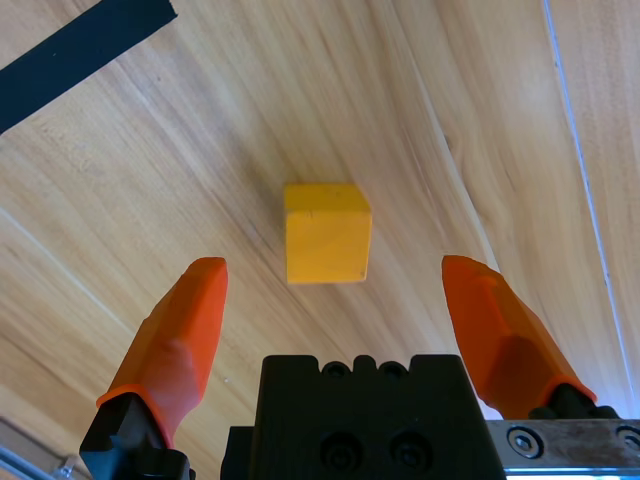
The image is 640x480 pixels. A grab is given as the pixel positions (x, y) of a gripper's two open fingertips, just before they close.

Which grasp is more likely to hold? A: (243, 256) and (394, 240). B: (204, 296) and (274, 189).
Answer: A

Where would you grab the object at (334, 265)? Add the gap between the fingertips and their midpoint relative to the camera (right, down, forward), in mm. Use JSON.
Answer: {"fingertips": [[262, 225], [377, 223]], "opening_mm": 62, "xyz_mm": [1, -13, 210]}

